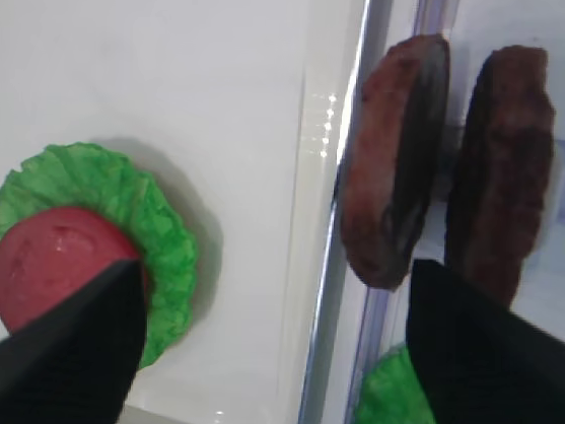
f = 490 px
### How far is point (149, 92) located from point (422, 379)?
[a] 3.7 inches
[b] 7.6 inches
[b] 7.6 inches

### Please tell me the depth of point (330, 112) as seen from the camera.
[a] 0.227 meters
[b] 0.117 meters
[a] 0.227 meters

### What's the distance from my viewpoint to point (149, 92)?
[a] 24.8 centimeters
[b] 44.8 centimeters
[a] 24.8 centimeters

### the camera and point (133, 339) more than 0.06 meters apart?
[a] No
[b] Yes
[b] Yes

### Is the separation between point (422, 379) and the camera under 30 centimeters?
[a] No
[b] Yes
[b] Yes

